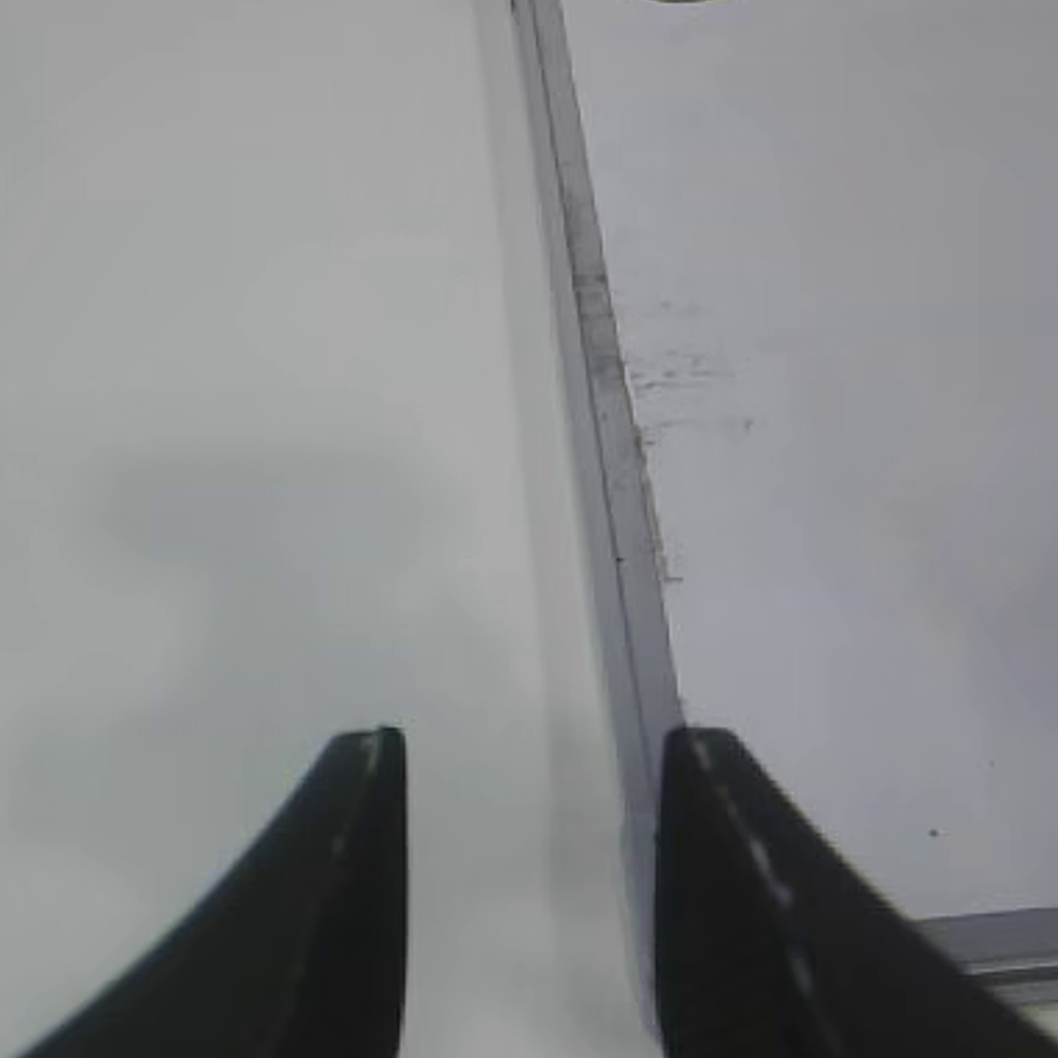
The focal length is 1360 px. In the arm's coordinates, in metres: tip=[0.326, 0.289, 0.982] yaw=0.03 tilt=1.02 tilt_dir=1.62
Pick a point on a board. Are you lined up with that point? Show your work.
Board: pixel (978, 459)
Where the gripper would land, going straight down: below the picture
Offset right in the picture ≈ 0.123 m
Offset up in the picture ≈ 0.191 m
Picture right, in the arm's axes = (cos(yaw), sin(yaw)) = (cos(0.03), sin(0.03)) = (1.000, 0.030)
Picture up, in the arm's axes = (-sin(yaw), cos(yaw)) = (-0.030, 1.000)
Move = offset right · picture right + offset up · picture up = 0.123 · (1.000, 0.030) + 0.191 · (-0.030, 1.000) = (0.117, 0.195) m
Goal = tip + move = (0.326, 0.289) + (0.117, 0.195) = (0.443, 0.484) m
Distance to move = √(0.117² + 0.195²) = 0.227 m
Lined up (within 0.02 m)? 0.227 ≥ 0.02, so no
